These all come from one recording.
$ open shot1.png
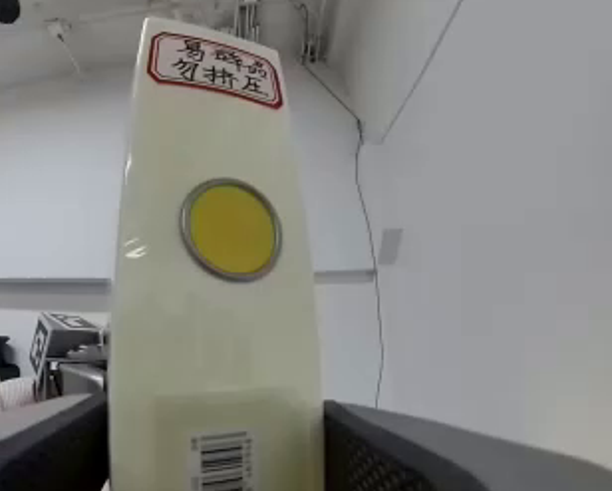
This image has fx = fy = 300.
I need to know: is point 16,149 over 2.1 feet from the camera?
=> yes
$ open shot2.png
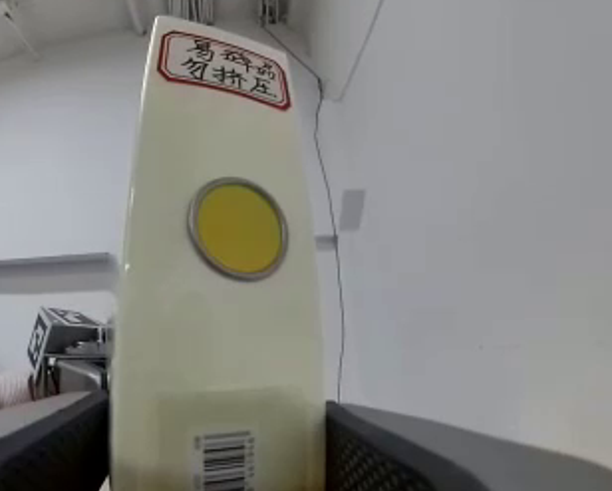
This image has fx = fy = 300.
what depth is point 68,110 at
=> It's roughly 4.0 feet from the lens.
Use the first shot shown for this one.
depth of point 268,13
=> Looks like 5.2 feet.
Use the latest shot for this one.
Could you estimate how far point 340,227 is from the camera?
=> It's 4.5 feet away.
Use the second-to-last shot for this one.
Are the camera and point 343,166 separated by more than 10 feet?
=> no
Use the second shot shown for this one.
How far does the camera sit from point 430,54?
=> Somewhere near 2.7 feet.
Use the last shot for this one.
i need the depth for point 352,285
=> The depth is 4.7 feet.
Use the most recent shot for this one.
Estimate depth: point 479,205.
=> That's 2.5 feet.
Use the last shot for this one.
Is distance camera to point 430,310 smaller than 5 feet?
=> yes
